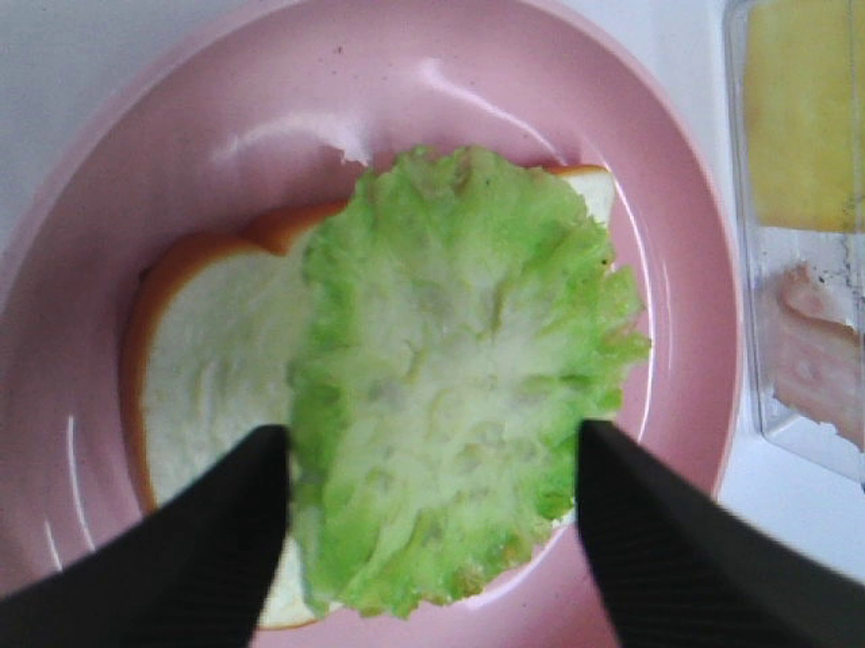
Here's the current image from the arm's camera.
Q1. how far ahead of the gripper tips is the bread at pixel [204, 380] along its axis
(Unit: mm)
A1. 21 mm

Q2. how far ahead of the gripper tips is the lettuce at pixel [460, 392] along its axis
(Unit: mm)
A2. 44 mm

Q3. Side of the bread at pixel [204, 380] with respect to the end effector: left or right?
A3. left

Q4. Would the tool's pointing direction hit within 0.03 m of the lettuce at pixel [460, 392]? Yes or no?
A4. yes

